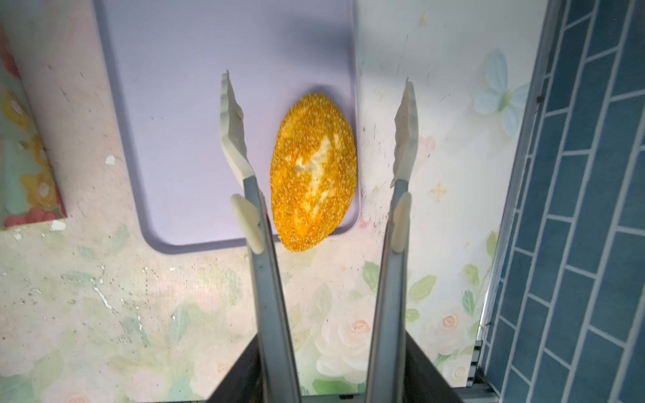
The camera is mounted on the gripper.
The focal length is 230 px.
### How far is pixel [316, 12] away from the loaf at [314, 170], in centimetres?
Estimated: 18.3 centimetres.

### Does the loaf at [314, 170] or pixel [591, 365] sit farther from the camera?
Pixel [591, 365] is more distant.

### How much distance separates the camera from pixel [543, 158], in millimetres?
375 millimetres, roughly.

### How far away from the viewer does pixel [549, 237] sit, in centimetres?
Roughly 35.5 centimetres.

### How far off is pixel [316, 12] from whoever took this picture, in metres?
Roughly 0.267 metres.

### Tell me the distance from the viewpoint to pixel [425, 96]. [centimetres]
I'd say 30.8 centimetres.

